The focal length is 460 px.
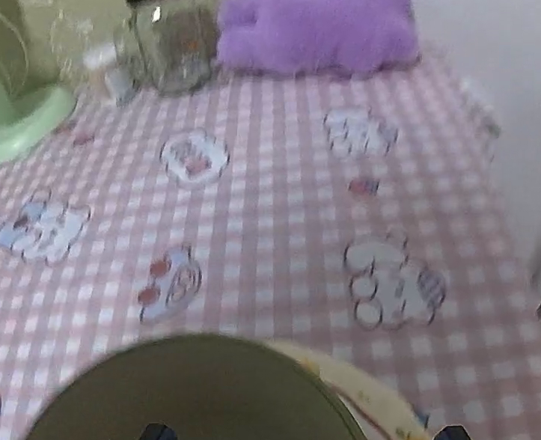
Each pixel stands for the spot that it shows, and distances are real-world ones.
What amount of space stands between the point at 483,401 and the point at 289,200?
214mm

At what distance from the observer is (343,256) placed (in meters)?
0.322

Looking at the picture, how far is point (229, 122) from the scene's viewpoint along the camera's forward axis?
0.474 m

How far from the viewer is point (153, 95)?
555 mm

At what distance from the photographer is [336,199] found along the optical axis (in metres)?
0.365

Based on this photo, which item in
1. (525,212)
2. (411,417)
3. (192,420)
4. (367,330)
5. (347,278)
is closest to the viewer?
(192,420)

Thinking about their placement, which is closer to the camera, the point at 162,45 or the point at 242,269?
the point at 242,269

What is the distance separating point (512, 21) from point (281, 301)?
19.97 inches

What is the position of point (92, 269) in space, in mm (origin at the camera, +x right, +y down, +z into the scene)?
(-147, 36, 359)

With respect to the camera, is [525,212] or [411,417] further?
[525,212]

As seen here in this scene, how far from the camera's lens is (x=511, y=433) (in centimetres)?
21.1

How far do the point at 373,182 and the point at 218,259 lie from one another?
140mm

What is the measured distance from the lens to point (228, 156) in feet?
1.406

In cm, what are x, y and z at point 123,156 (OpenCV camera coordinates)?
(-15.4, -7.1, 47.0)

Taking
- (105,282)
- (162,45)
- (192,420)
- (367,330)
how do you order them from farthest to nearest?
1. (162,45)
2. (105,282)
3. (367,330)
4. (192,420)

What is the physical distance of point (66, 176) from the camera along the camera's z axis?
1.541 ft

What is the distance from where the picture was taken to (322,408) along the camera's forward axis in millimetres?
117

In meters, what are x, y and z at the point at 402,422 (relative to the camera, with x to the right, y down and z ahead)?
(0.061, 0.092, 0.191)

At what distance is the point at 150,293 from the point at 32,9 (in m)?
0.505

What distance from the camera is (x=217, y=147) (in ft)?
1.451

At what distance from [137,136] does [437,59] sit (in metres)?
0.361

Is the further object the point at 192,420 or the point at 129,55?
the point at 129,55

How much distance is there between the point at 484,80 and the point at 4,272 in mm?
640
